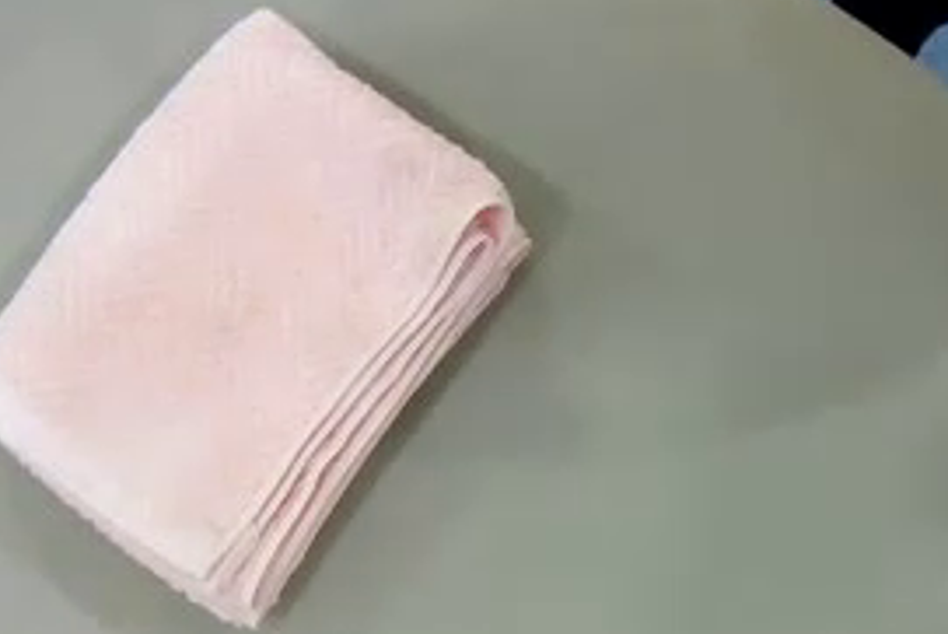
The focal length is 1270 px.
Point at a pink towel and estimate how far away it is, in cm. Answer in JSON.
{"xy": [288, 250], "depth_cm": 59.4}
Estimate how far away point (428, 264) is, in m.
0.59
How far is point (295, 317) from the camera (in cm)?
59.1
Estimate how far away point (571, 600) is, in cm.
64.1
